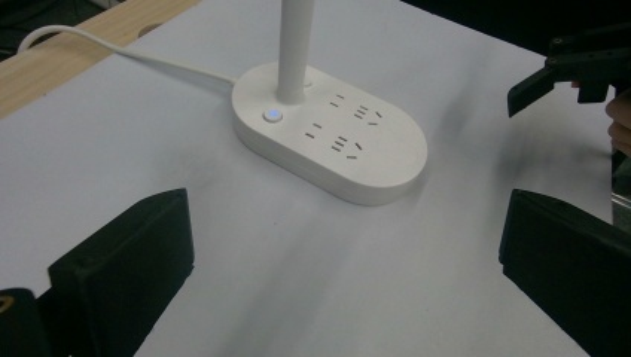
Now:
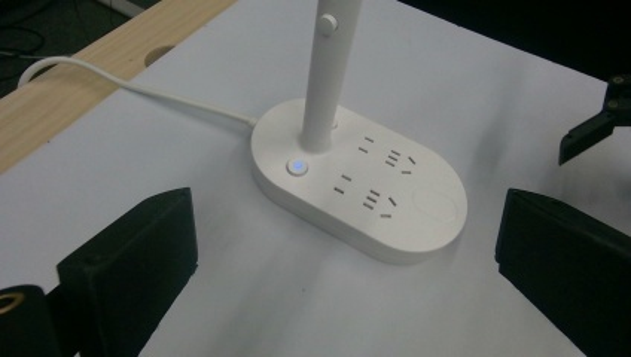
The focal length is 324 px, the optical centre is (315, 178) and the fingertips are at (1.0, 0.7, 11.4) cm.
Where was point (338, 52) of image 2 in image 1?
out of view
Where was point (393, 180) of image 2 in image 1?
[360, 129]
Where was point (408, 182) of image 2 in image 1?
[374, 131]
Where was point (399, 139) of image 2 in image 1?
[367, 97]
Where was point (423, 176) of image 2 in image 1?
[388, 127]
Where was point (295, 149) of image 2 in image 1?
[272, 101]
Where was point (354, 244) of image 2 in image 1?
[323, 185]
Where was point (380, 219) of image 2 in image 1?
[346, 159]
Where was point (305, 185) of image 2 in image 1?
[279, 129]
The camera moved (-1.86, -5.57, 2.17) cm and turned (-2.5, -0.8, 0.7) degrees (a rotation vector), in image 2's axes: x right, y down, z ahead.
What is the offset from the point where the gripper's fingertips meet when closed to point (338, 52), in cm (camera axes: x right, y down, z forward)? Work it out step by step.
Match in image 1: out of view, so can't triangulate
Depth by eye ≈ 17.7 cm
Right of the camera = (x − centre x) × depth ÷ focal length = (338 − 315) × 17.7 ÷ 324 = 1.3 cm
Down from the camera = (y − centre y) × depth ÷ focal length = (52 − 178) × 17.7 ÷ 324 = -6.9 cm
Offset = (right, down, depth) − fingertips = (1.3, -6.9, 17.7) − (1.0, 0.7, 11.4) = (0.3, -7.6, 6.3) cm
Between the fingers? no
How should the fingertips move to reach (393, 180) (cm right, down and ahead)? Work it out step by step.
Match in image 1: (360, 129)
Lens distortion: small
With the camera's turn undone = (360, 129) rotated by (2.5, 0.8, -0.7) degrees = (364, 114)
Shift in y = 114 − 180 = -66 px
Pixels from centre = 114 − 178 = -64 px
Depth = (focal length × move down − pixels from centre × move ahead) ÷ shift = (324 × (-5.57) − (-64) × 2.17) ÷ (-66) = (-1804.68 − (-138.88)) ÷ (-66) = -1665.8 ÷ (-66) = 25.2 cm
Right of the camera = (x − centre x) × depth ÷ focal length = (393 − 315) × 25.2 ÷ 324 = 6.1 cm
Down from the camera = (y − centre y) × depth ÷ focal length = (180 − 178) × 25.2 ÷ 324 = 0.2 cm
Offset = (right, down, depth) − fingertips = (6.1, 0.2, 25.2) − (1.0, 0.7, 11.4) = (5.1, -0.5, 13.8) cm
Between the fingers? no
